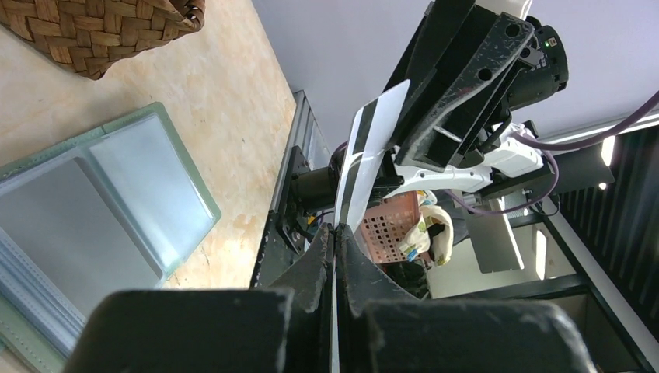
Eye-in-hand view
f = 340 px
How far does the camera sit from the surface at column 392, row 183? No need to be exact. approximately 18 in
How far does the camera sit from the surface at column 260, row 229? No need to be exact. approximately 15 in
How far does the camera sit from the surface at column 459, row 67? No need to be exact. approximately 8 in
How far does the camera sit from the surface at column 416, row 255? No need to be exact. approximately 36 in
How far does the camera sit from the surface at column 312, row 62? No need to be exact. approximately 28 in
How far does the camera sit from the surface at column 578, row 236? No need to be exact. approximately 177 in
